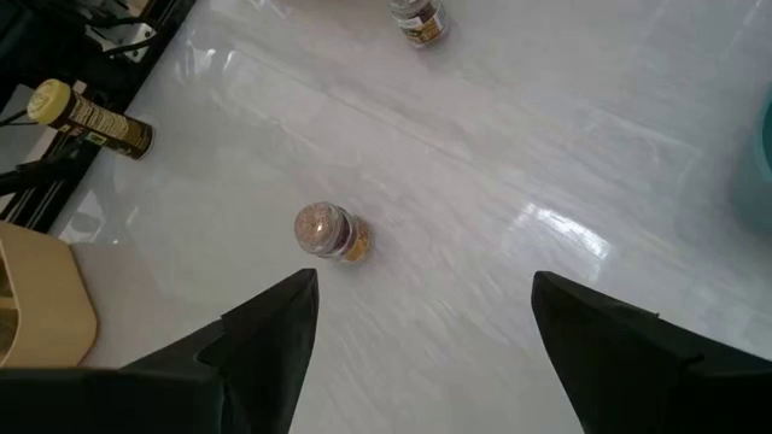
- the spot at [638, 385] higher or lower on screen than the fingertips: lower
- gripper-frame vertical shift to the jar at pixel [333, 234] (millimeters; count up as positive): -51
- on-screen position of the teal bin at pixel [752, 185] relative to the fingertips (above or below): above
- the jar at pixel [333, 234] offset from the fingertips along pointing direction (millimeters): 156
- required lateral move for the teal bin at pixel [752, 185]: right
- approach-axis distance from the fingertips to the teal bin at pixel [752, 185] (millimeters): 119
